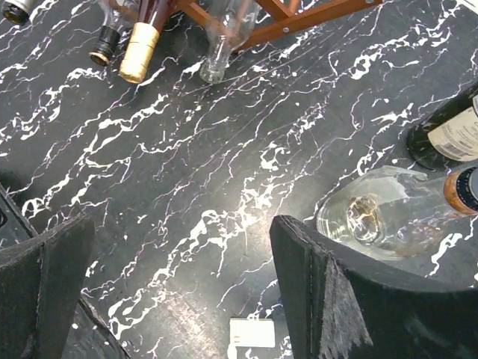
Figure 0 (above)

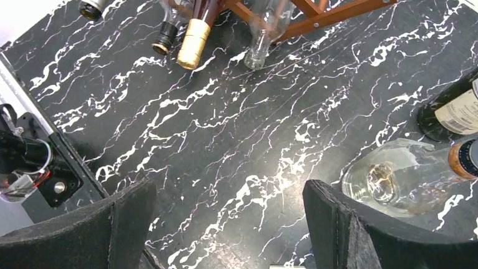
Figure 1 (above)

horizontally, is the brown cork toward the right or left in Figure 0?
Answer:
right
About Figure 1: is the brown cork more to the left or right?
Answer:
right
